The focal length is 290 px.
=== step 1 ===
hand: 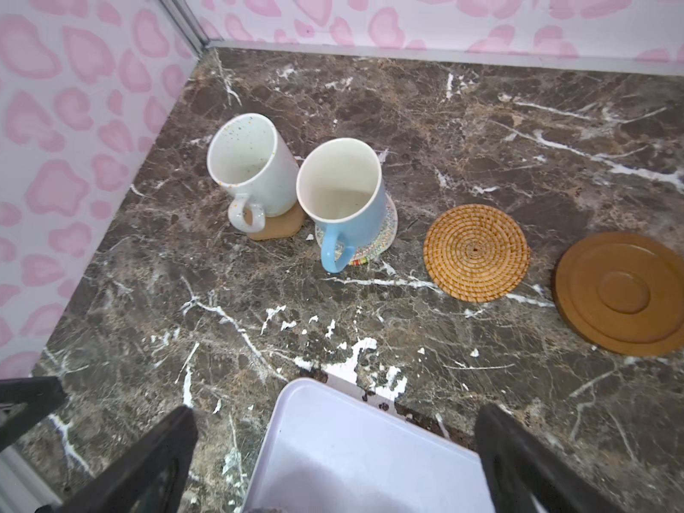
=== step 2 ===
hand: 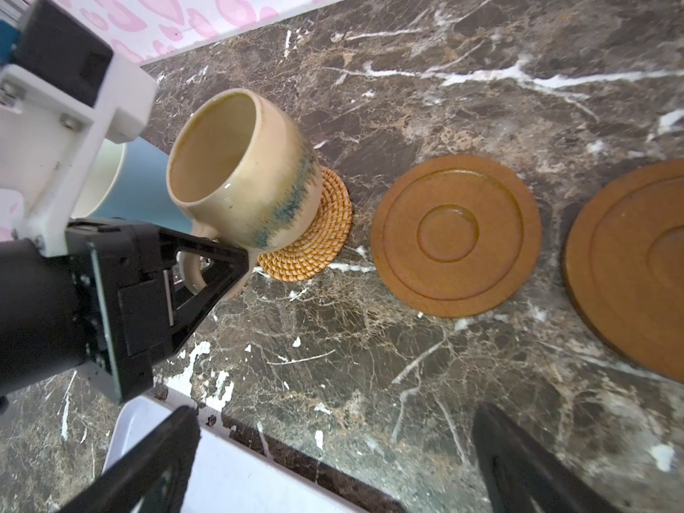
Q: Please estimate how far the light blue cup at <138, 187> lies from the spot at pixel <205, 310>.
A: About 12.8 centimeters
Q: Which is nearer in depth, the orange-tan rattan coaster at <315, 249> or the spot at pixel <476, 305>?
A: The spot at pixel <476, 305>
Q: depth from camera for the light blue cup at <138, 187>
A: About 22.8 centimeters
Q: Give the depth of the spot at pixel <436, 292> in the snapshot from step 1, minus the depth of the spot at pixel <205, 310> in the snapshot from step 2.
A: 15.3 centimeters
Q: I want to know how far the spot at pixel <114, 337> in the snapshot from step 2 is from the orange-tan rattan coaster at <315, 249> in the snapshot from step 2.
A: About 16.0 centimeters
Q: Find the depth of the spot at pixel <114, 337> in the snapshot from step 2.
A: About 10.9 centimeters
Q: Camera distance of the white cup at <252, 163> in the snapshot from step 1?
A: About 39.7 centimeters
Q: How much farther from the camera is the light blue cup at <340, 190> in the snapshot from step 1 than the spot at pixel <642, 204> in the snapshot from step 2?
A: 15.3 centimeters
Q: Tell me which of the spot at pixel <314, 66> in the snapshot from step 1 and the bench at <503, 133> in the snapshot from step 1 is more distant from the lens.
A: The spot at pixel <314, 66> in the snapshot from step 1
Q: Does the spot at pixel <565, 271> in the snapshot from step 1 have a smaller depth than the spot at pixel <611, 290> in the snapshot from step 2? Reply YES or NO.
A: NO
